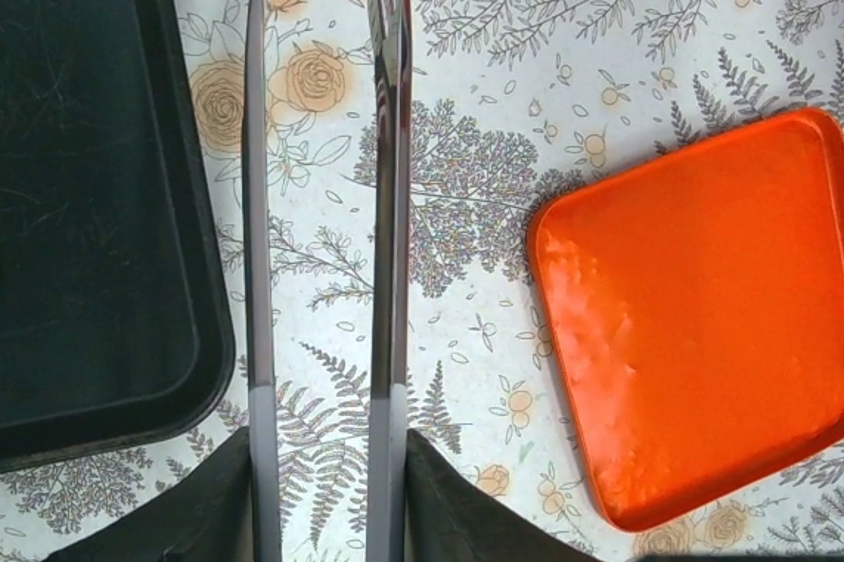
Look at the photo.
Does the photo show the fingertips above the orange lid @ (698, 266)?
No.

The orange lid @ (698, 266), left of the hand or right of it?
Right.

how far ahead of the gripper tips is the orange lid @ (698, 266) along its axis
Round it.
About 17 centimetres.

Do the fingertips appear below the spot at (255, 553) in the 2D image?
No.

